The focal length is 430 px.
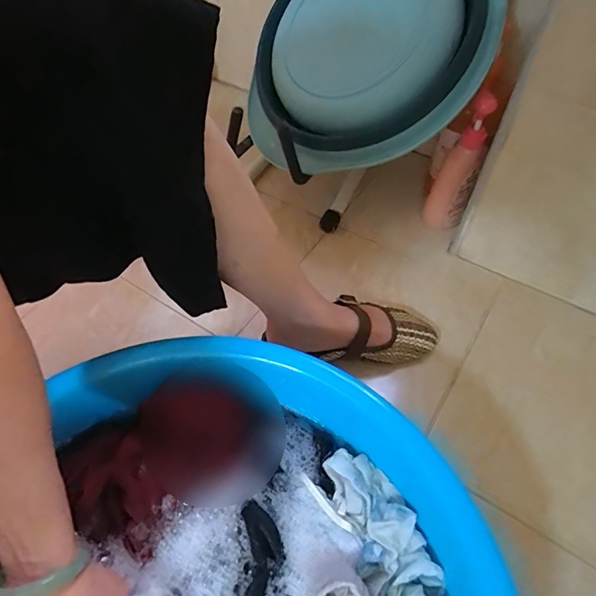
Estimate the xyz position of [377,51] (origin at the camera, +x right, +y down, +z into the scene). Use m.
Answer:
(0.132, -0.409, 0.704)

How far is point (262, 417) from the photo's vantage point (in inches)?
17.33

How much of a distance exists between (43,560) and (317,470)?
230 millimetres

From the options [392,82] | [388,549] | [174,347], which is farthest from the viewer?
[392,82]

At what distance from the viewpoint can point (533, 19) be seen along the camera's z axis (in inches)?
25.25

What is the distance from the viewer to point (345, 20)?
0.737 meters

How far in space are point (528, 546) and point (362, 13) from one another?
2.637 ft

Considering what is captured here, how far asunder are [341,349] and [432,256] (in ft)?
0.864

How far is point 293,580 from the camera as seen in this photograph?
1.152 ft

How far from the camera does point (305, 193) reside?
2.546 ft

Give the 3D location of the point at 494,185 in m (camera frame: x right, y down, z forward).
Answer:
(0.286, -0.164, 0.618)

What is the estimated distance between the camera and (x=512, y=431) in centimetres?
55.2

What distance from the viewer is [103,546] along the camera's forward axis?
0.361 metres

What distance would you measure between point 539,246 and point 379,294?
244 millimetres

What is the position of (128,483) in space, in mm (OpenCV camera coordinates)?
(-145, 158, 363)

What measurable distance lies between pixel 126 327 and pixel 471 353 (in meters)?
0.517

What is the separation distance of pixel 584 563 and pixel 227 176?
550mm

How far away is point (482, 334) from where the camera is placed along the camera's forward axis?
0.637m

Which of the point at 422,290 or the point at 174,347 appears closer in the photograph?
the point at 174,347

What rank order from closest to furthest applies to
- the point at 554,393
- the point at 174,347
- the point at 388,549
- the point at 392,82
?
the point at 388,549 < the point at 174,347 < the point at 554,393 < the point at 392,82

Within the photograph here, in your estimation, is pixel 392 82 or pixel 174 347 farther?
pixel 392 82

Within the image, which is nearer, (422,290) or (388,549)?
(388,549)

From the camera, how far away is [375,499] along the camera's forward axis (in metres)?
0.392
